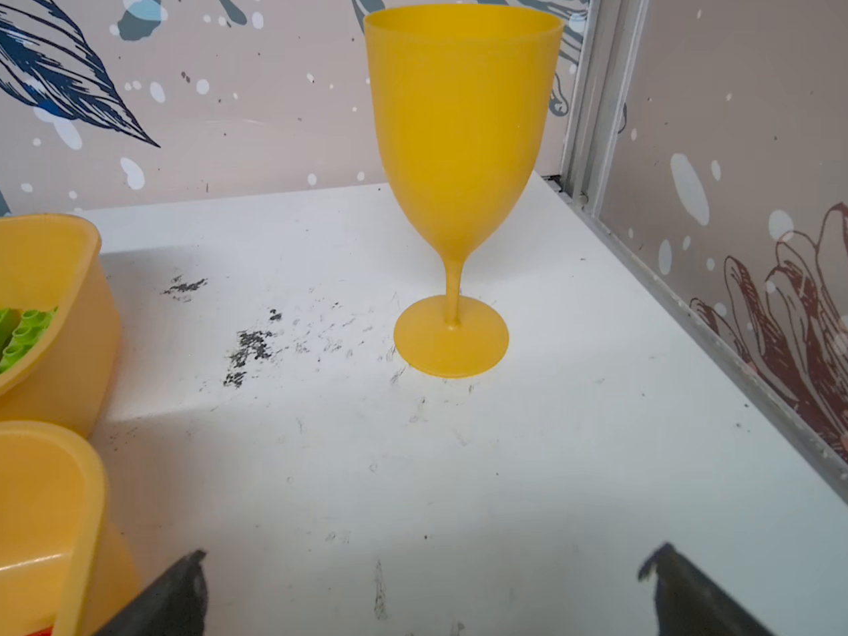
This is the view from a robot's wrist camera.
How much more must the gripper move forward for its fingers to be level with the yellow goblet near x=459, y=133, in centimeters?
13
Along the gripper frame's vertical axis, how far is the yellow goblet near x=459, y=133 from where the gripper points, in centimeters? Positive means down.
-7
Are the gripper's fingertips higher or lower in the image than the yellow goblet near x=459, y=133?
lower
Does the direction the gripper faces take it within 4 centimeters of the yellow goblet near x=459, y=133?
no
